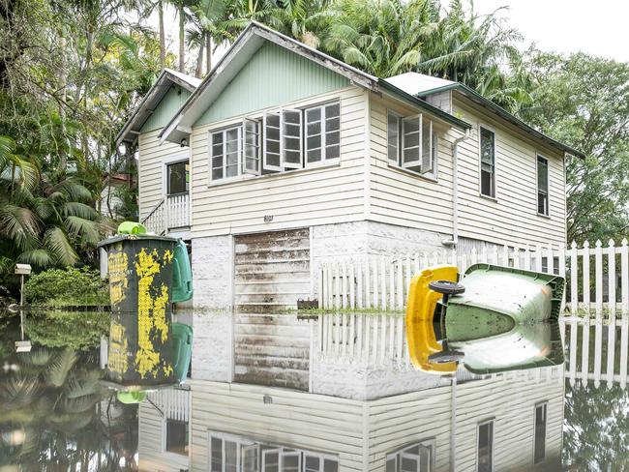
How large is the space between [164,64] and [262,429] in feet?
111

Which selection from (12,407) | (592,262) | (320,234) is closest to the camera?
(12,407)

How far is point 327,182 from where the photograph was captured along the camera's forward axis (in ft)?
47.2

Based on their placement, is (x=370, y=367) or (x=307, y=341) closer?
(x=370, y=367)

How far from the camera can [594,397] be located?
3373 mm

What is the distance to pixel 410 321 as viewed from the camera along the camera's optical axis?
8742 millimetres

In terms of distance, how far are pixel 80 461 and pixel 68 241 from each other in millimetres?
18066

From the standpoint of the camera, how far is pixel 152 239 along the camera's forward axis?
11719 mm

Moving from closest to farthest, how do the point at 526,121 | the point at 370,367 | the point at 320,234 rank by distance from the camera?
1. the point at 370,367
2. the point at 320,234
3. the point at 526,121

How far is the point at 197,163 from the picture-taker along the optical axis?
17.2 metres

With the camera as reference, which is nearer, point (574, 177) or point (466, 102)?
point (466, 102)

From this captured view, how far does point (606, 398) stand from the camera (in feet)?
10.9

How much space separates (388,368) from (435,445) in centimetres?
217

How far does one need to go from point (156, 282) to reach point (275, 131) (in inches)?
208

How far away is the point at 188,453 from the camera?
231cm

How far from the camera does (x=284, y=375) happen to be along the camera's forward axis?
427 centimetres

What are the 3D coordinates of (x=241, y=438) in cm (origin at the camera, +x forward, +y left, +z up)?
(246, 29, -80)

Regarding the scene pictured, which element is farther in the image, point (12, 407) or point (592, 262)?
point (592, 262)

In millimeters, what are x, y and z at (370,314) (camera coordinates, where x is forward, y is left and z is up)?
(11961, -1072, -1519)

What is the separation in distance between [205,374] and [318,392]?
1.02 m

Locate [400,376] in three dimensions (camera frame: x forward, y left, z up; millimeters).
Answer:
(4102, -566, -930)

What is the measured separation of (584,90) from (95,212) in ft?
81.7

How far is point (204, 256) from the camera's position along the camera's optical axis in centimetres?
1680
